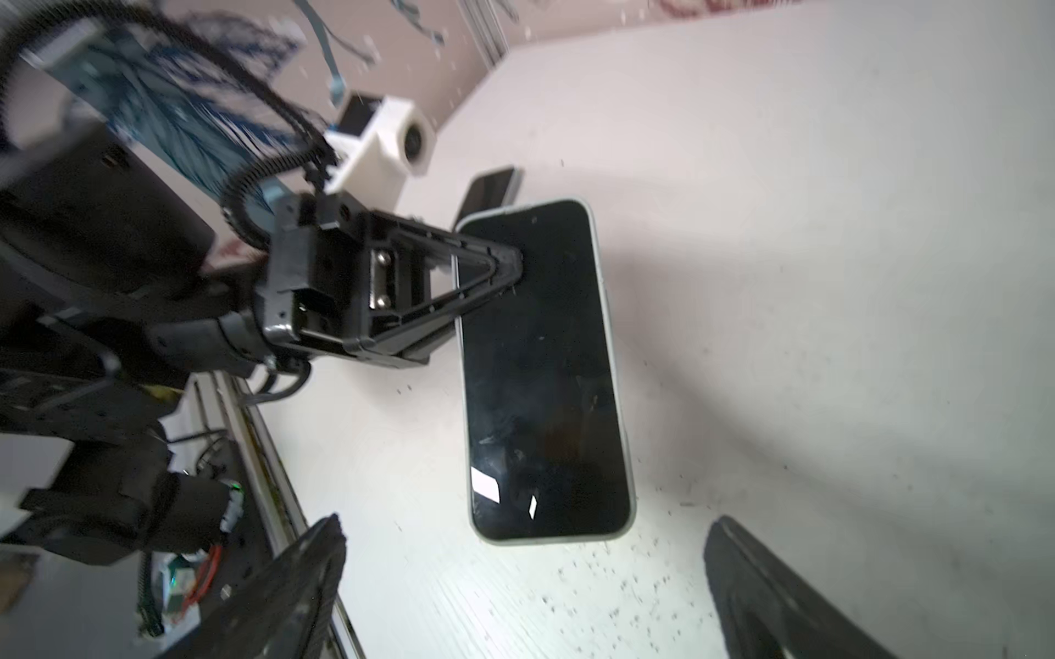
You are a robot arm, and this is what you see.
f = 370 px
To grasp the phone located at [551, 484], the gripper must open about 7 cm.
